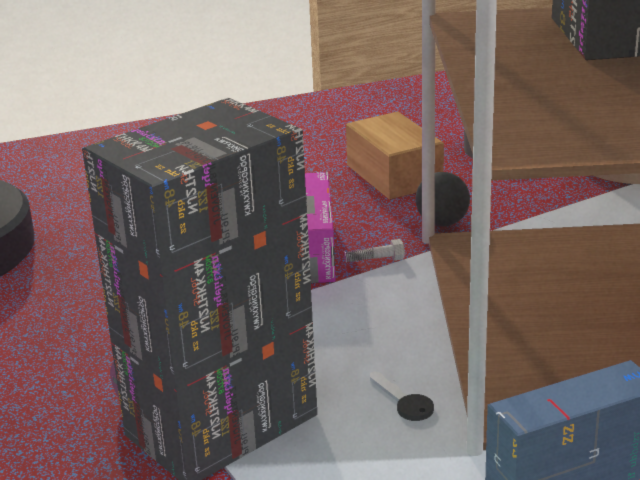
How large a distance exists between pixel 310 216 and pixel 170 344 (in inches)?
9.60

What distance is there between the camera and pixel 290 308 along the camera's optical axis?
0.638 m

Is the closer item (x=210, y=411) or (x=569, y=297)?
(x=210, y=411)

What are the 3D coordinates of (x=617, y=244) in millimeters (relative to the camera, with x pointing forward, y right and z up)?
(832, 206, -3)

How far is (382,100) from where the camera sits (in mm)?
1099

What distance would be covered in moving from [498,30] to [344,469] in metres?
0.289

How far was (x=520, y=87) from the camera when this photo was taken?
2.166ft

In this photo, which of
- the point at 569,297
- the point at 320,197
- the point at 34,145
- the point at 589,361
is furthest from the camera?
the point at 34,145

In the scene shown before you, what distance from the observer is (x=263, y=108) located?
43.07 inches

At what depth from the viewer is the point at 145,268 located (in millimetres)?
582

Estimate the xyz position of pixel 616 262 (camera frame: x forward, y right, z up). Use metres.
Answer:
(0.810, 0.200, -0.015)

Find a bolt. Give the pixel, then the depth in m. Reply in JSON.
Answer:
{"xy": [377, 252], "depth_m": 0.830}

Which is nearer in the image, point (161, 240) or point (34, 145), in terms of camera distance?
point (161, 240)

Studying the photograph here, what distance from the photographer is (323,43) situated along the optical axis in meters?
2.310

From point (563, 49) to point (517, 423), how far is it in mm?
253

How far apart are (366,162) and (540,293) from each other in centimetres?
21.7

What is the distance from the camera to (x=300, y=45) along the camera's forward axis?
3659mm

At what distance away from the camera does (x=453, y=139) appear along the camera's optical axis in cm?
101.7

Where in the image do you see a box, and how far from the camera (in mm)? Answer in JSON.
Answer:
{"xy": [206, 282], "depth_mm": 591}
